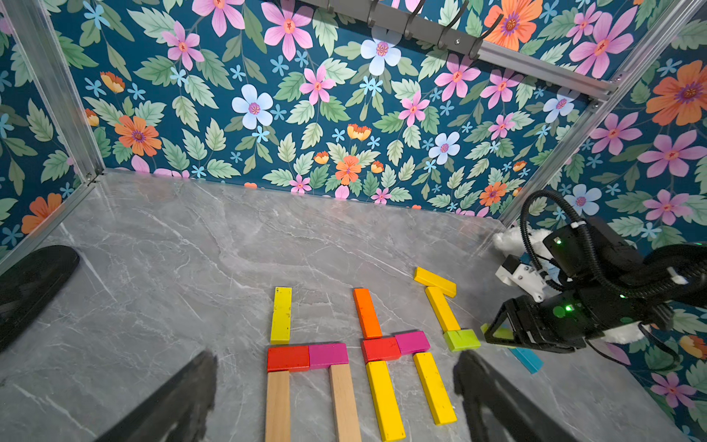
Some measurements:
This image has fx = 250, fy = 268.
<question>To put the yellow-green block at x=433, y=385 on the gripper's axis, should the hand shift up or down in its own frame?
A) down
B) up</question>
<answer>A</answer>
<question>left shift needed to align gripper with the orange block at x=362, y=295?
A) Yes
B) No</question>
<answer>B</answer>
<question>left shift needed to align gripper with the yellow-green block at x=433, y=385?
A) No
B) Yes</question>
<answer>A</answer>
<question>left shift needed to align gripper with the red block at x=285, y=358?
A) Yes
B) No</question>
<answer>A</answer>
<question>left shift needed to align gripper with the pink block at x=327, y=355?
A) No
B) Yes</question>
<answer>B</answer>
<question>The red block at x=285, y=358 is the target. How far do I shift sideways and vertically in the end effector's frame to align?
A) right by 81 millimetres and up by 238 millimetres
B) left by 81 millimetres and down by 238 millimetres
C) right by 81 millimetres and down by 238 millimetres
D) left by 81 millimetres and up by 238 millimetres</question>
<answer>B</answer>
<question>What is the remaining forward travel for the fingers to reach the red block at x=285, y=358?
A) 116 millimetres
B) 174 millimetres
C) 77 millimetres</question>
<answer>B</answer>
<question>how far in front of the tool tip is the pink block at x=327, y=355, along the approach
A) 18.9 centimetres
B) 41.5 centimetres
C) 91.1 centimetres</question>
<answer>A</answer>
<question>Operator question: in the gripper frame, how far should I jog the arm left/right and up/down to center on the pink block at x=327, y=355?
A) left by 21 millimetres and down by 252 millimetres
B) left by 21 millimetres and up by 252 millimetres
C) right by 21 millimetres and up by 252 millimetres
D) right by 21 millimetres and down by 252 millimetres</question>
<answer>A</answer>
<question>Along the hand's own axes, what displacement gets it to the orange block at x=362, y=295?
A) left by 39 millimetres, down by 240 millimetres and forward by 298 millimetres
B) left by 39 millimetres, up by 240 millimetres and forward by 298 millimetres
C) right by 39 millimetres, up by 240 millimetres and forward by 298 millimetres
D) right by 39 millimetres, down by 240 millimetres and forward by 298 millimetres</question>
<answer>D</answer>
